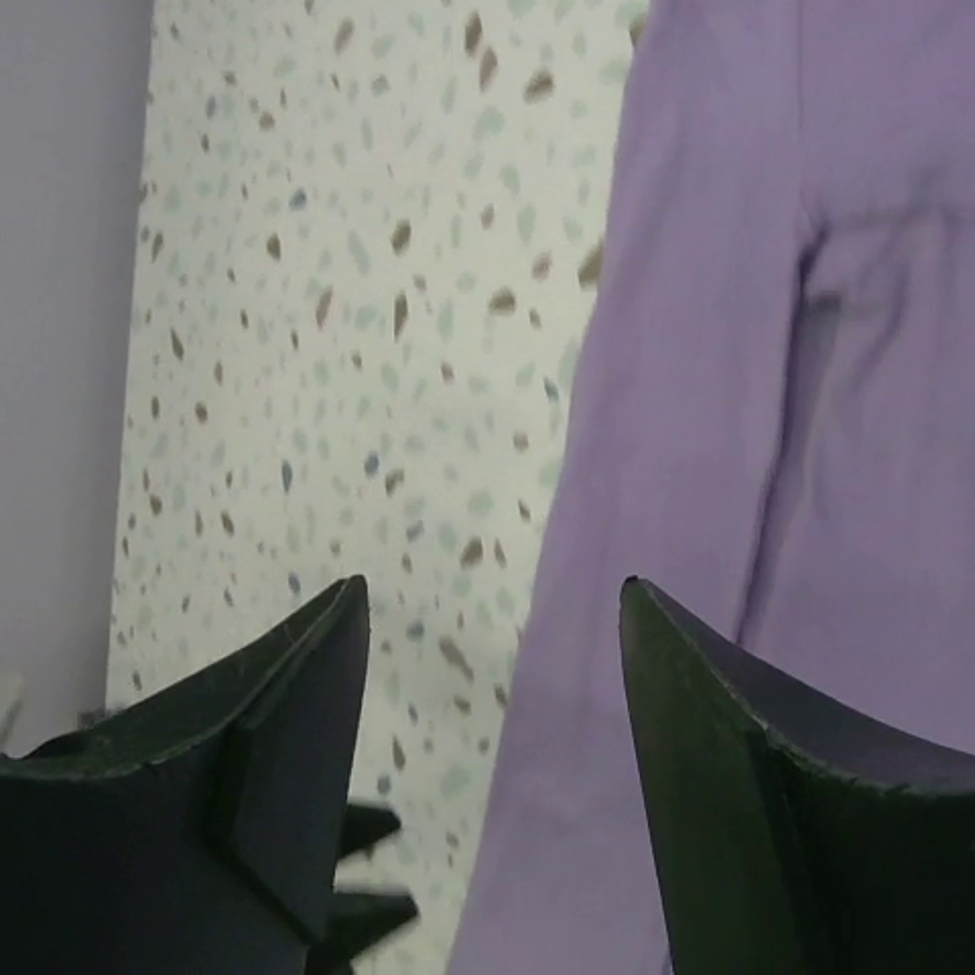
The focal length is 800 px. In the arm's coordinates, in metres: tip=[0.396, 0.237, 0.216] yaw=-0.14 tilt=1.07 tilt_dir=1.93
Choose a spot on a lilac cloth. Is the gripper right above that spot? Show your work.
Lilac cloth: pixel (878, 482)
Going straight down, the gripper lands at: (853, 550)
Error right in the picture ≈ 0.009 m
Error up in the picture ≈ 0.027 m
Picture right, in the arm's axes = (cos(yaw), sin(yaw)) = (cos(-0.14), sin(-0.14)) = (0.990, -0.140)
Picture up, in the arm's axes = (-sin(yaw), cos(yaw)) = (0.140, 0.990)
Move = error right × picture right + error up × picture up = 0.009 × (0.990, -0.140) + 0.027 × (0.140, 0.990) = (0.013, 0.025) m
New position = tip + move = (0.396, 0.237) + (0.013, 0.025) = (0.409, 0.262) m
Distance to move = √(0.013² + 0.025²) = 0.028 m
Lined up (within 0.02 m)? 0.028 ≥ 0.02, so no
